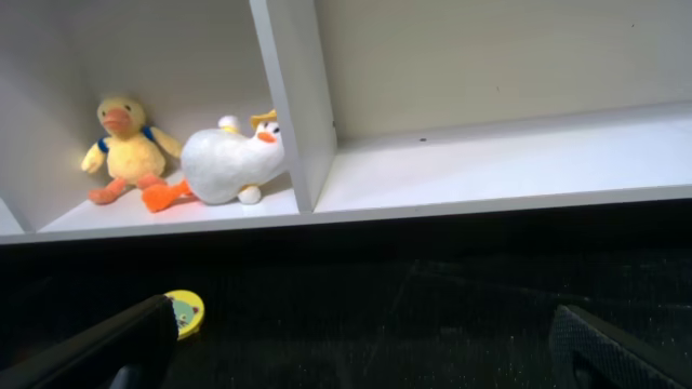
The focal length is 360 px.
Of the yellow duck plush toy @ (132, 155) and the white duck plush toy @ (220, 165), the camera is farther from the yellow duck plush toy.
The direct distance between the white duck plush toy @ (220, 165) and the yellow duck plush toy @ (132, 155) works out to 0.160 m.
